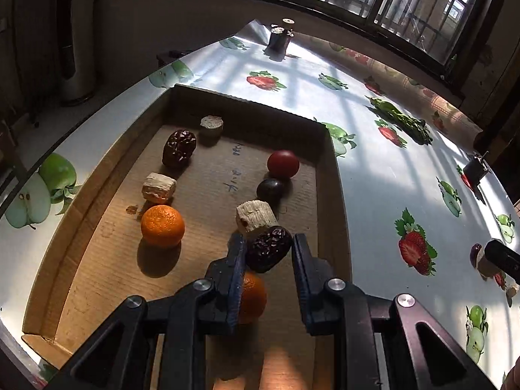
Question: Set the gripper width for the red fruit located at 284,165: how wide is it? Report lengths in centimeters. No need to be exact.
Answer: It measures about 3 centimeters.

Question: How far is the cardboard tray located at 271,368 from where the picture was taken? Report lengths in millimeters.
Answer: Maybe 118 millimeters.

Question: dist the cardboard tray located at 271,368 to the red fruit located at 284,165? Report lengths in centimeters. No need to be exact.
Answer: ~18 centimeters

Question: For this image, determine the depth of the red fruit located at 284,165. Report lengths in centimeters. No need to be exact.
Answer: Maybe 22 centimeters.

